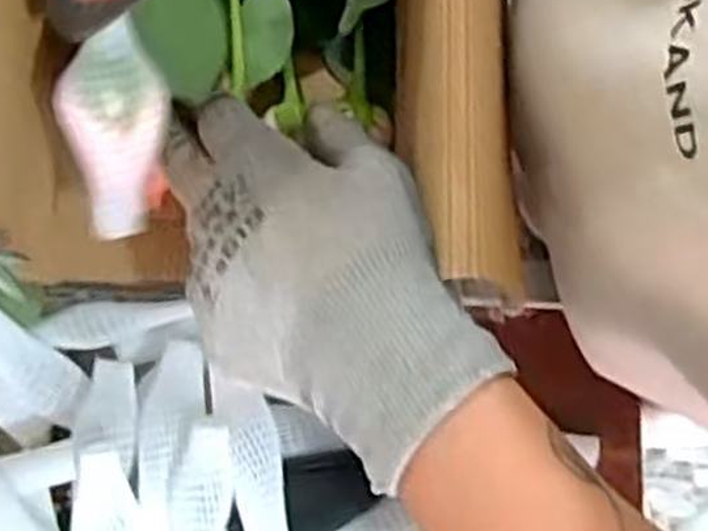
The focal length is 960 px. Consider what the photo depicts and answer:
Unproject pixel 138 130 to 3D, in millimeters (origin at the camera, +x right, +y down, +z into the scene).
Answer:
(-73, -47, 325)

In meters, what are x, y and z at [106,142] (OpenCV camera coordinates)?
(-0.083, -0.042, 0.322)

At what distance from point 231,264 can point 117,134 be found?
0.195 feet

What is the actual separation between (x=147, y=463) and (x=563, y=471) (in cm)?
20.1

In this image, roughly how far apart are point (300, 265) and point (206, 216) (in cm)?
3.9

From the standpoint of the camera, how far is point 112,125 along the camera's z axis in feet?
1.05

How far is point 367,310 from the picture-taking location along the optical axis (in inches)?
11.70

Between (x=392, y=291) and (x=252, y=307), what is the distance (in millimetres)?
48

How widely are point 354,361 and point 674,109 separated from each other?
122mm

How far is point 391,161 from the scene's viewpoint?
33.5 centimetres

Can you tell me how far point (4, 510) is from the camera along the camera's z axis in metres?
0.40

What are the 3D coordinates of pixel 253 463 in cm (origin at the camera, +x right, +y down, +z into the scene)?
(-4.2, 8.3, 41.5)

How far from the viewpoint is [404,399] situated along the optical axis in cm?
28.5

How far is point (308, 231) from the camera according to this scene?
0.31 meters

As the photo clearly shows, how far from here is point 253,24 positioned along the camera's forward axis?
400 millimetres

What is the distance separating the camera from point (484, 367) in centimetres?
28.5

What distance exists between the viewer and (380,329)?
29.4cm
